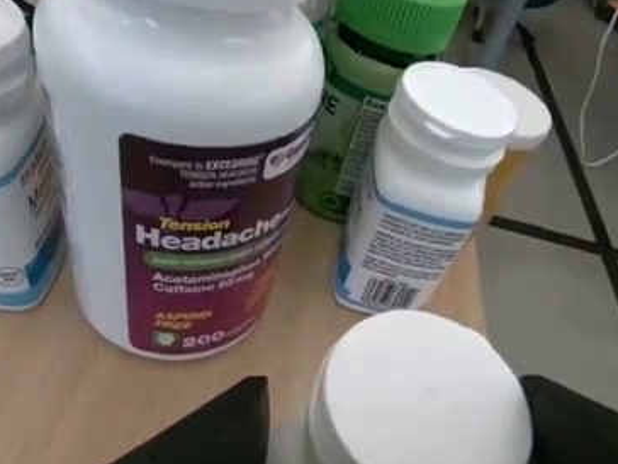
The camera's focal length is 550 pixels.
Input: Does the white cap at column 533, row 114 fall inside the right half of the frame?
Output: Yes
Input: For someone facing the lens head-on, which arm, left or right, could reach the white cap at column 533, row 114 without crossing their body?
Output: Left
Input: With the camera turning leftward, would whatever is at the centre of the current view leave the shot later or earlier than the white bottle at column 447, row 128?
Output: Later
